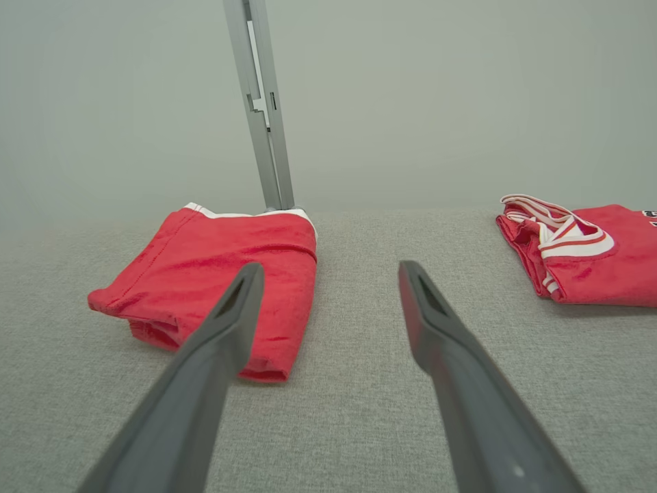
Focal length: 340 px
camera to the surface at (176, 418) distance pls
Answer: The surface at (176, 418) sits about 6.1 centimetres away.
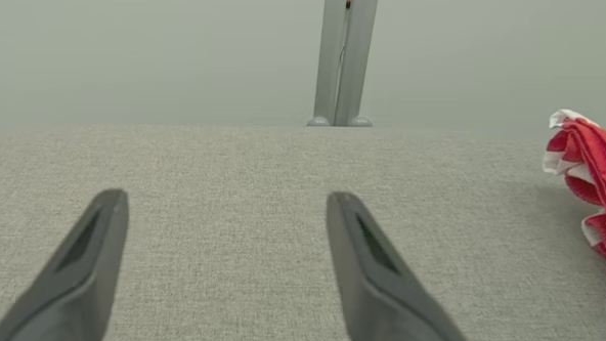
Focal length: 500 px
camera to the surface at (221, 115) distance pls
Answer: The surface at (221, 115) sits about 78.9 centimetres away.
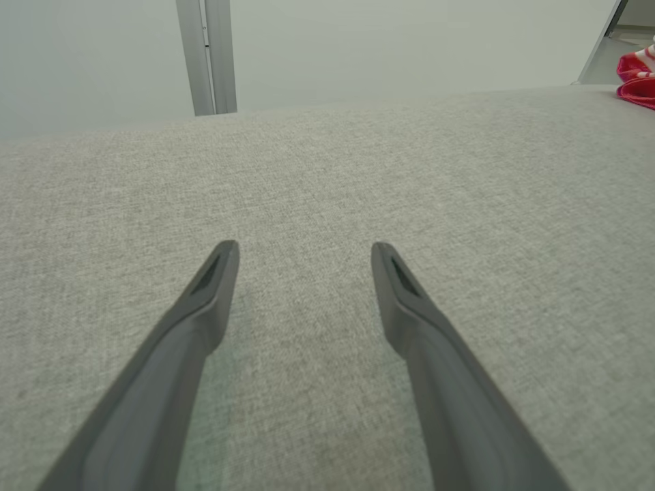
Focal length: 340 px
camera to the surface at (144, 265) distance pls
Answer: The surface at (144, 265) sits about 11.8 centimetres away.
